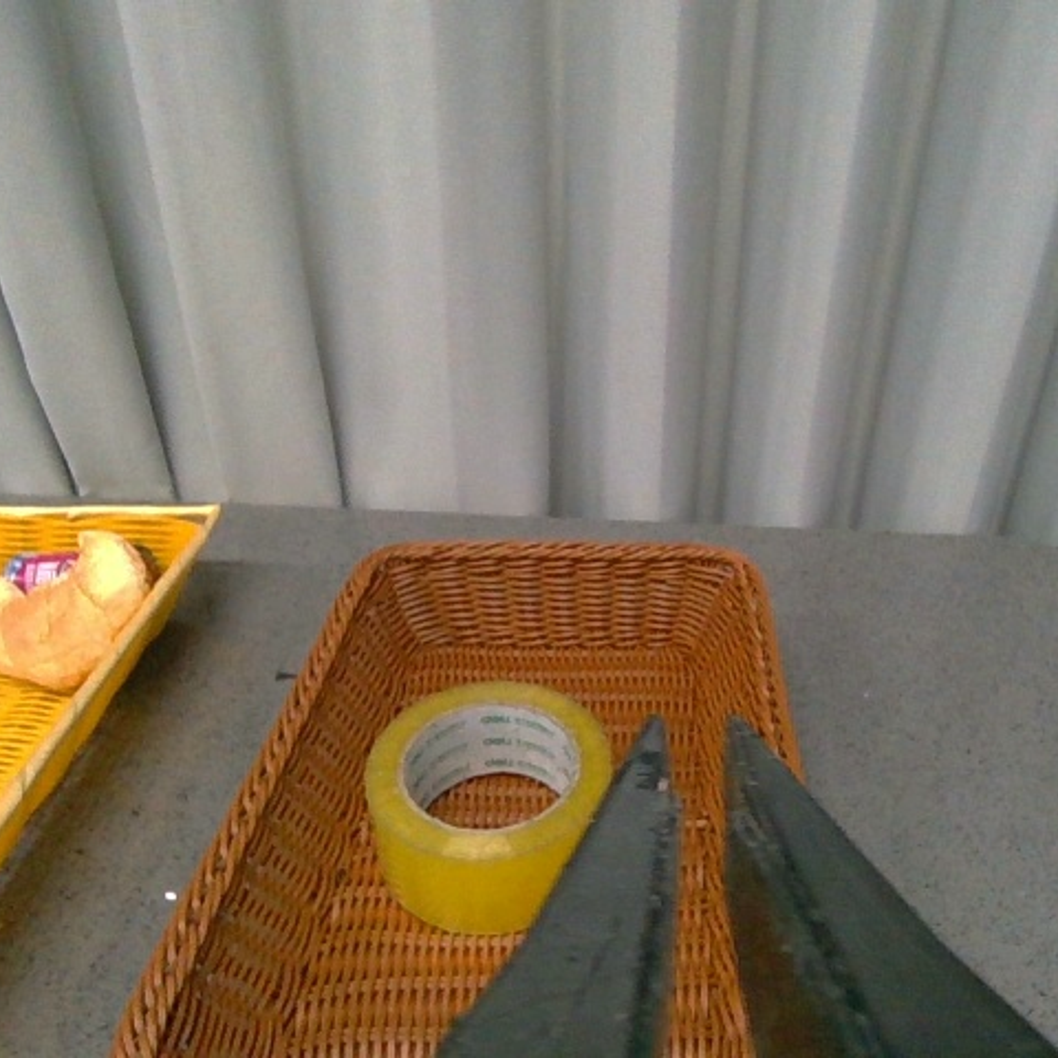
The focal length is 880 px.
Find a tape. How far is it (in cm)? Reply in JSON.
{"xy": [463, 880], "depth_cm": 35.3}
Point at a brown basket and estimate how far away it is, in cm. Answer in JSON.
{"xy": [287, 953], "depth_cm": 35.7}
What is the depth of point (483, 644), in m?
0.552
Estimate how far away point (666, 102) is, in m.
0.559
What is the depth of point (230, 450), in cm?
69.9
